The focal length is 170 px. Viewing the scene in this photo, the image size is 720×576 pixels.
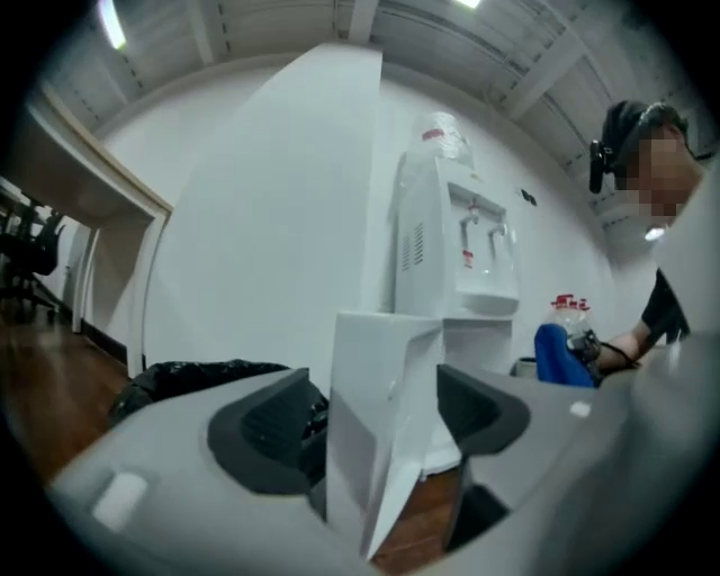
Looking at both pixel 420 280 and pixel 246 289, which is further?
pixel 420 280

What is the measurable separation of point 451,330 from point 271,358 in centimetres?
37.7

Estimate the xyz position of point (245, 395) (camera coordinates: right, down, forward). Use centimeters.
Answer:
(-4.2, 3.9, 4.7)

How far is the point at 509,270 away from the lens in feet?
1.33

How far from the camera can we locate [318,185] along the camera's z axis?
0.35 meters

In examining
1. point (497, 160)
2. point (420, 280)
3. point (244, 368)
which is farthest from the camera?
point (497, 160)

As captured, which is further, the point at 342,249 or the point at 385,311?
the point at 385,311

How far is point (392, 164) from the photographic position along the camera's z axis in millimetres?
695

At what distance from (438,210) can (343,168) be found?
256mm

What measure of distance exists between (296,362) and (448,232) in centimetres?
41.0

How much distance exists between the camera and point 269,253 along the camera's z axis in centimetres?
30.7

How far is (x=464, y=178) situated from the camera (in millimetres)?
391

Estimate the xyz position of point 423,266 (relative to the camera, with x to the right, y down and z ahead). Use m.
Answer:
(0.145, -0.050, 0.412)

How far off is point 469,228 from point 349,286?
355 mm

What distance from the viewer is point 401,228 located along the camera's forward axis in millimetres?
595

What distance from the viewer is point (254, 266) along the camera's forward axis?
296 millimetres

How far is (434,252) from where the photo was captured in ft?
1.21
